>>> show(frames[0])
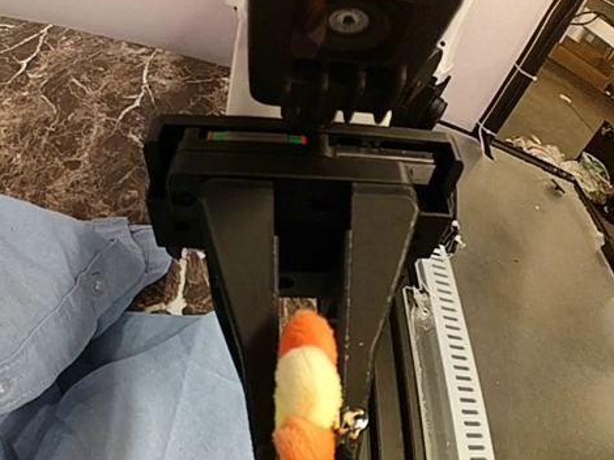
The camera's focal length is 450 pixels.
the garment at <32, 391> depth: 16 centimeters
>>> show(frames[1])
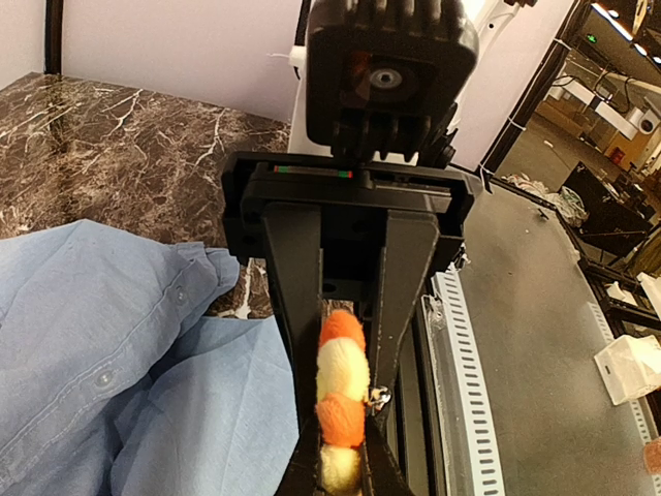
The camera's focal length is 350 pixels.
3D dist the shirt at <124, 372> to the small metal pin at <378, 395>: 15 centimeters
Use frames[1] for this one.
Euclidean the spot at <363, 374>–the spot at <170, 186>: 40 centimeters
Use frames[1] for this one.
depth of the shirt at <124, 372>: 16 centimeters
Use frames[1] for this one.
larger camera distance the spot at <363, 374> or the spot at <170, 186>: the spot at <170, 186>
